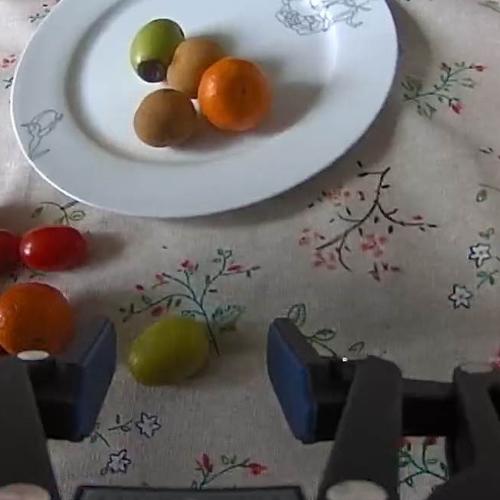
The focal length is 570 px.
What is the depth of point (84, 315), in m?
0.236
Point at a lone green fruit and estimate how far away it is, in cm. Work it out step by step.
Pixel: (169, 350)
Edges: (166, 317), (171, 385)
Apparent size = sqrt((171 - 166)^2 + (385 - 317)^2) = 68 px
True size ≈ 2.5 cm
Distance from the camera = focal length * true size / apparent size = 570 * 2.5 / 68 = 21.0 cm
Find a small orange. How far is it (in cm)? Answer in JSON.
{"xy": [235, 95], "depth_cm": 24.6}
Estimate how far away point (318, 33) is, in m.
0.286
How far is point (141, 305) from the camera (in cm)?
23.1
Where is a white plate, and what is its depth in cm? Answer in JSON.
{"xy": [350, 110], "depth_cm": 24.8}
